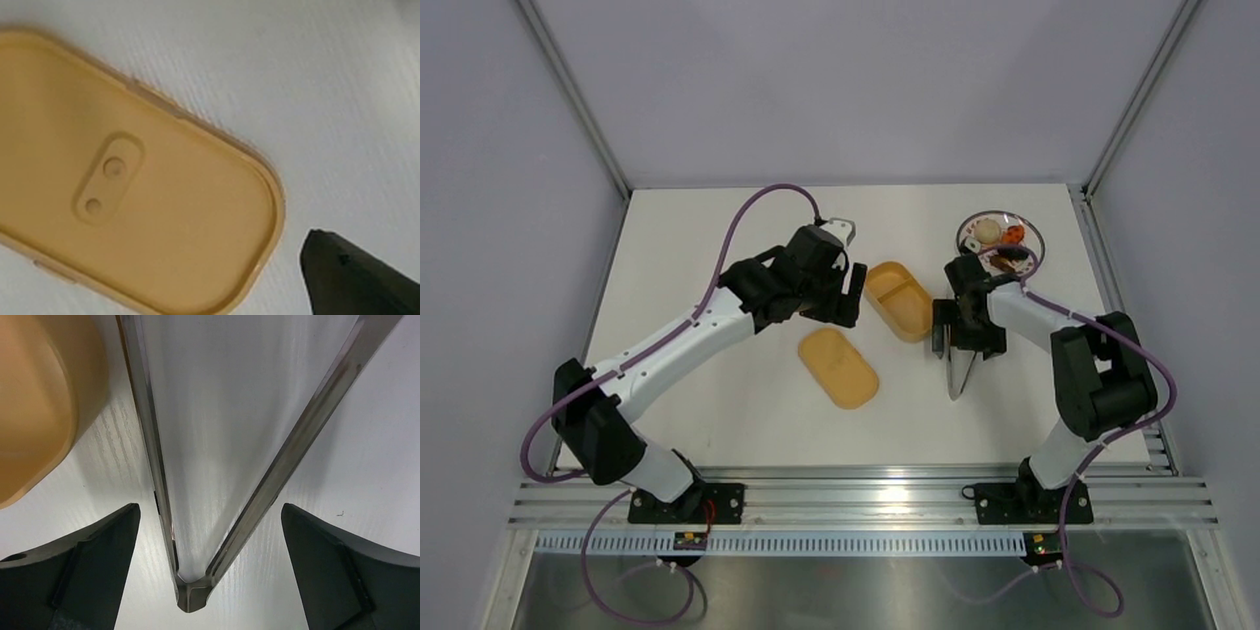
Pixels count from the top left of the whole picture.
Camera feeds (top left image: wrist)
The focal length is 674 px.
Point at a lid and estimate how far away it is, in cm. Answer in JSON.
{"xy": [98, 174], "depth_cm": 32.9}
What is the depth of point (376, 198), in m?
0.36
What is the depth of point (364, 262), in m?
0.12
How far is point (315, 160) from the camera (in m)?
0.35
